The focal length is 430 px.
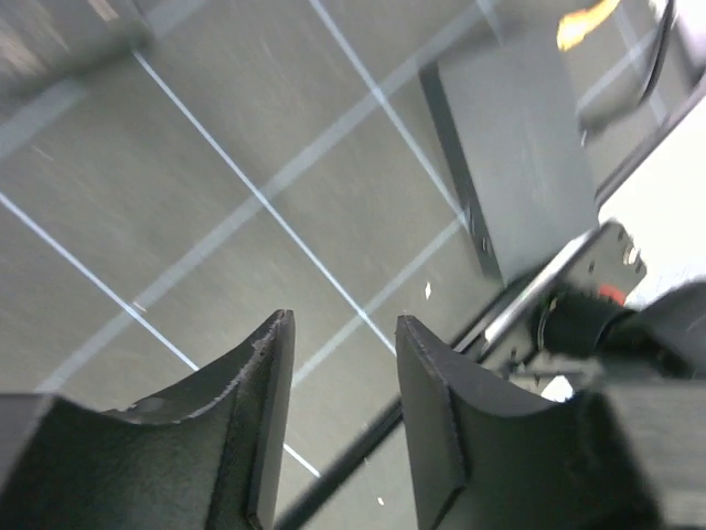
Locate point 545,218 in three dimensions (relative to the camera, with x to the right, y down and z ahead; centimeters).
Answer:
(14.2, -3.7, 32.1)

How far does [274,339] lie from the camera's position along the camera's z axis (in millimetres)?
116

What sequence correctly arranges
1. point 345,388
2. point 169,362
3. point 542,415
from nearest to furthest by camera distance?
point 542,415
point 169,362
point 345,388

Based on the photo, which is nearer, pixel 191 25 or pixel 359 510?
pixel 191 25

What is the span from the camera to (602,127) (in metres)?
0.356

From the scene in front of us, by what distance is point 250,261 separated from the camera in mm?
279

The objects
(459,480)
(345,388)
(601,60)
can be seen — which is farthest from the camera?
(601,60)

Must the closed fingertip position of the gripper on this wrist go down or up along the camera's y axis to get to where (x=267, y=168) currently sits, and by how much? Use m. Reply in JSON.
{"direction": "up", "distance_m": 0.080}

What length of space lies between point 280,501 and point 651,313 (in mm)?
281

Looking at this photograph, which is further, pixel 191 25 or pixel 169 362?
pixel 169 362

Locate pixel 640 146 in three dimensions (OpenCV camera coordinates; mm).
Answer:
(250, -106, 375)

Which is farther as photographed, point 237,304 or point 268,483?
point 237,304

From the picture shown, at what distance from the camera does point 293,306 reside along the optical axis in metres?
0.294

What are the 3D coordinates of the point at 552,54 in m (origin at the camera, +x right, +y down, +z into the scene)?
(0.138, -0.148, 0.299)

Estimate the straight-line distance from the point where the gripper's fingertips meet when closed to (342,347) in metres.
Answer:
0.167

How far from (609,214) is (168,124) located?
1.165 ft

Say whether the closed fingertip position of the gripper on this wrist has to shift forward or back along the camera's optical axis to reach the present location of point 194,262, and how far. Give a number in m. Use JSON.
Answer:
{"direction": "forward", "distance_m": 0.118}

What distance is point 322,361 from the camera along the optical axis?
1.011 ft

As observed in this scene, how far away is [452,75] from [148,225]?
0.210 metres

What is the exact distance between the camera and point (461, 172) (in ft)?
0.988

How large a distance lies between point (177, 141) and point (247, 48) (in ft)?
0.229

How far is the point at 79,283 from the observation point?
0.248 meters

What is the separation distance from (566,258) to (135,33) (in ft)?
1.120

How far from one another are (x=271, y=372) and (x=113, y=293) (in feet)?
0.643

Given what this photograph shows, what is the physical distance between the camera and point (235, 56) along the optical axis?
25.4cm

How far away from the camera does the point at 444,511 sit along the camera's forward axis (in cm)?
7.6

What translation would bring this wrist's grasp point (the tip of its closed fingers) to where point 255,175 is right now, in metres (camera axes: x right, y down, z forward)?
(-0.058, -0.076, 0.121)
